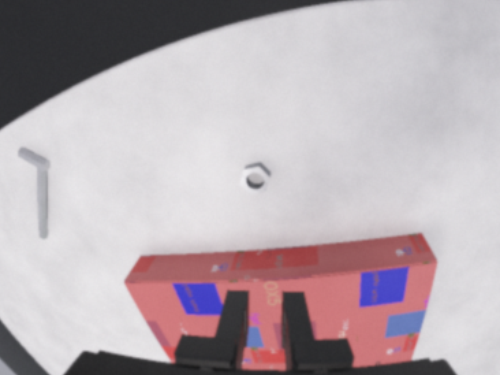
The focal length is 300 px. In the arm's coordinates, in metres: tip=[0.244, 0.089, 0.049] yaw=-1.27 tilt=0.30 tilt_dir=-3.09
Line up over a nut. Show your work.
Nut: at (250, 184)
Spot straight below the gripper: (275, 231)
Gap right in the image ≈ -0.016 m
Gap up in the image ≈ 0.034 m
Image right, in the arm's axes = (cos(yaw), sin(yaw)) = (cos(-1.27), sin(-1.27)) = (0.296, -0.955)
Image up, in the arm's axes = (-sin(yaw), cos(yaw)) = (0.955, 0.296)
Move = gap right * image right + gap up * image up = -0.016 * (0.296, -0.955) + 0.034 * (0.955, 0.296) = (0.028, 0.025) m
Target = tip + move = (0.244, 0.089) + (0.028, 0.025) = (0.272, 0.114) m
Distance to move = sqrt(0.028^2 + 0.025^2) = 0.038 m
Lined up already (within 0.02 m)? 0.038 >= 0.02, so no
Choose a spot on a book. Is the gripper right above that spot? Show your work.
Book: at (334, 281)
Spot straight below the gripper: (275, 231)
Gap right in the image ≈ 0.038 m
Gap up in the image ≈ -0.013 m
Image right, in the arm's axes = (cos(yaw), sin(yaw)) = (cos(-1.27), sin(-1.27)) = (0.296, -0.955)
Image up, in the arm's axes = (-sin(yaw), cos(yaw)) = (0.955, 0.296)
Move = gap right * image right + gap up * image up = 0.038 * (0.296, -0.955) + (-0.013) * (0.955, 0.296) = (-0.001, -0.040) m
Target = tip + move = (0.244, 0.089) + (-0.001, -0.040) = (0.243, 0.049) m
Distance to move = sqrt((-0.001)^2 + (-0.040)^2) = 0.040 m
Lined up (within 0.02 m)? 0.040 >= 0.02, so no
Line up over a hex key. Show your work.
Hex key: at (41, 186)
Spot straight below the gripper: (275, 231)
Gap right in the image ≈ -0.183 m
Gap up in the image ≈ 0.027 m
Image right, in the arm's axes = (cos(yaw), sin(yaw)) = (cos(-1.27), sin(-1.27)) = (0.296, -0.955)
Image up, in the arm's axes = (-sin(yaw), cos(yaw)) = (0.955, 0.296)
Move = gap right * image right + gap up * image up = -0.183 * (0.296, -0.955) + 0.027 * (0.955, 0.296) = (-0.028, 0.183) m
Target = tip + move = (0.244, 0.089) + (-0.028, 0.183) = (0.216, 0.272) m
Distance to move = sqrt((-0.028)^2 + 0.183^2) = 0.185 m
Lined up already (within 0.02 m)? 0.185 >= 0.02, so no
